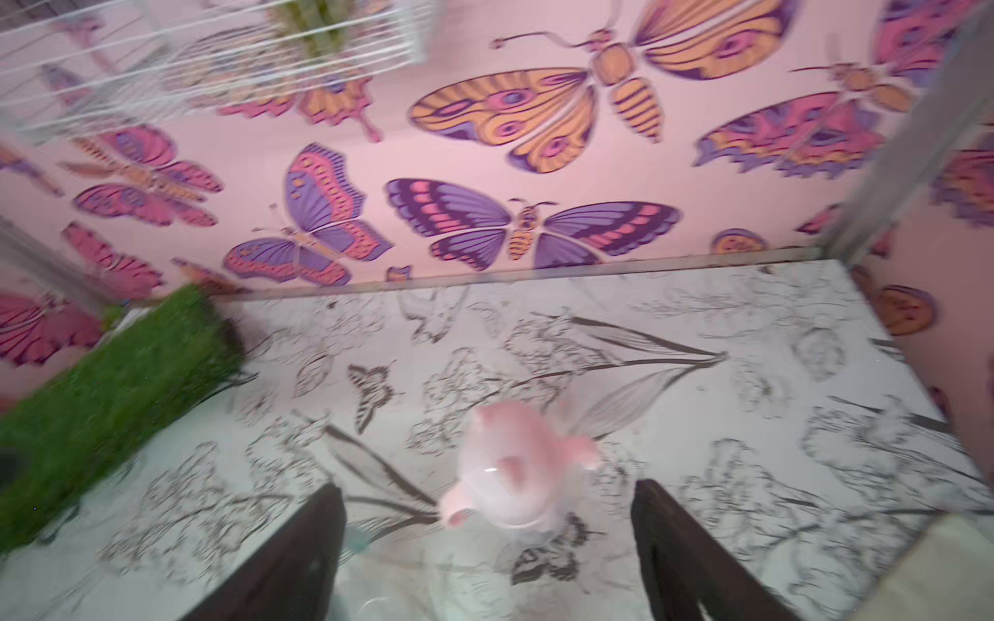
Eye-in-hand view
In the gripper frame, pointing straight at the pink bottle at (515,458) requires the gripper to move down.
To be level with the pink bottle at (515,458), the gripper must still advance 3.0in.
